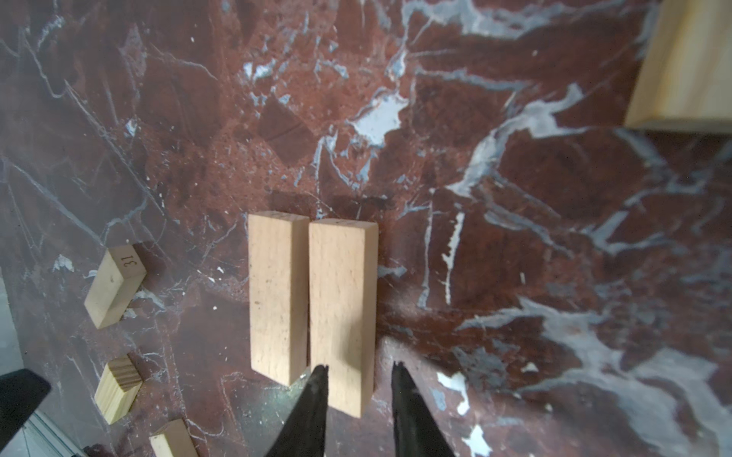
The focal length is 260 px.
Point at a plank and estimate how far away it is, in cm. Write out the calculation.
Position in the image: (120, 381)
Endpoints: (99, 380), (134, 397)
Apparent span = sqrt((134 - 99)^2 + (397 - 380)^2) = 39 px
Physical span: about 3.4 cm
Depth = focal length * physical span / apparent span = 260 * 3.4 / 39 = 22.7 cm
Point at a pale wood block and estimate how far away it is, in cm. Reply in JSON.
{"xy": [120, 273], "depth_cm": 17.8}
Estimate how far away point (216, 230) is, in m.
0.150
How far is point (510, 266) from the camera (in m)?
0.088
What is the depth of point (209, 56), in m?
0.131
